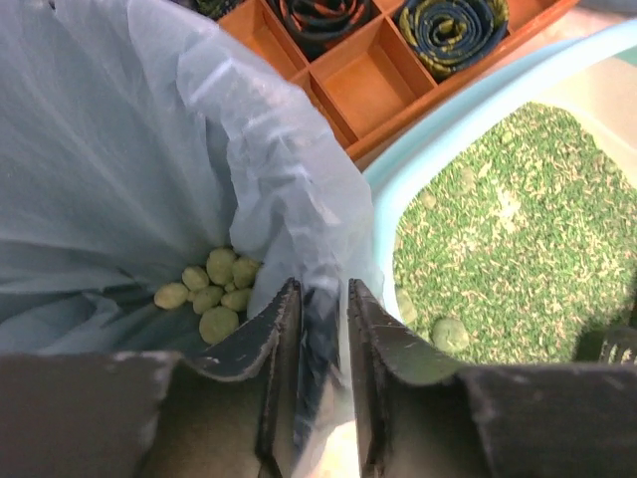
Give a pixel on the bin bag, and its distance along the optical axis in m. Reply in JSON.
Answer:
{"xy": [149, 148], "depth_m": 0.203}

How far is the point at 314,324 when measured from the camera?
125 mm

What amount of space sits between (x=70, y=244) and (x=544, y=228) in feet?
1.336

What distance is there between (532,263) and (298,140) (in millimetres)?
333

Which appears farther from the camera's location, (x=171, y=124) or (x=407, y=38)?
(x=407, y=38)

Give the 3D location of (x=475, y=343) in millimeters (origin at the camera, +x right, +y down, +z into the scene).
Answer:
(145, 99, 369)

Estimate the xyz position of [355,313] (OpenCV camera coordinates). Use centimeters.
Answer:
(0.9, 2.1, 11.2)

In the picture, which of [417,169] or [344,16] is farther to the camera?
[344,16]

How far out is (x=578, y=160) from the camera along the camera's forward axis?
0.373 meters

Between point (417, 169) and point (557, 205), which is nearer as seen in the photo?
point (417, 169)

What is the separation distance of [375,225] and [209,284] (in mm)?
142

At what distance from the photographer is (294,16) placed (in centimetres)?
34.5

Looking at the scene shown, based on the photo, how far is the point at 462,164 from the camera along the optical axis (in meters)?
0.369

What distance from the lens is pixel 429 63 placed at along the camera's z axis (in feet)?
1.128

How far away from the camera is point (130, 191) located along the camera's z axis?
0.778 feet

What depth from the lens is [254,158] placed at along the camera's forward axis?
5.18 inches

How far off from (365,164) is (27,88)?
11.08 inches

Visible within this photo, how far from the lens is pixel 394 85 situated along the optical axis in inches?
15.43
